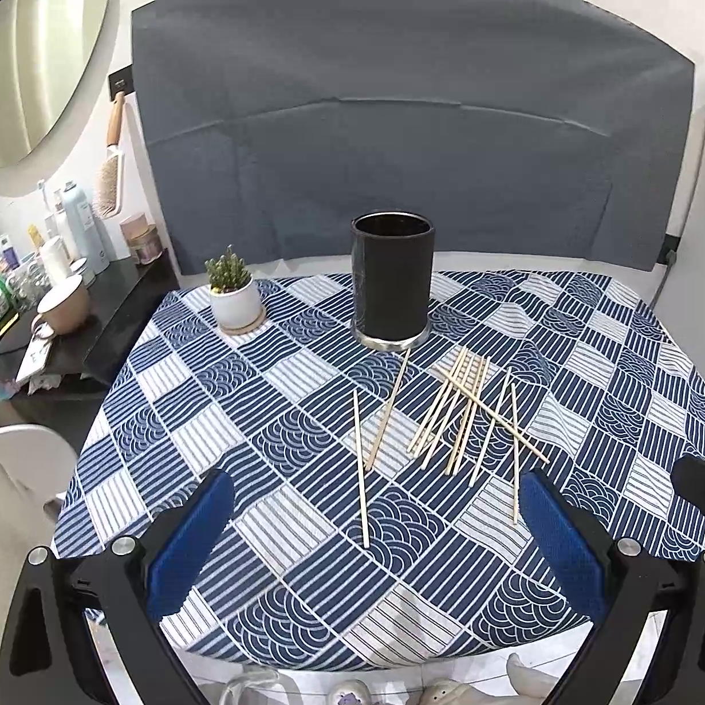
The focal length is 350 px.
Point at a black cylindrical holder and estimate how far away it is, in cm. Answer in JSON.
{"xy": [393, 244], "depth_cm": 37.9}
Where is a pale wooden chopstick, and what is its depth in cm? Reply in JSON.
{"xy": [390, 404], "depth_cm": 40.8}
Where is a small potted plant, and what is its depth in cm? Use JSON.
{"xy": [233, 290], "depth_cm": 47.7}
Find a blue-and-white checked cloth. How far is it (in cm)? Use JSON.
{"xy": [612, 401], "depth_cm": 40.3}
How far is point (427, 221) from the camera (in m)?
0.420
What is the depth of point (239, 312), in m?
0.485
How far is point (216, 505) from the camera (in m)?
0.094
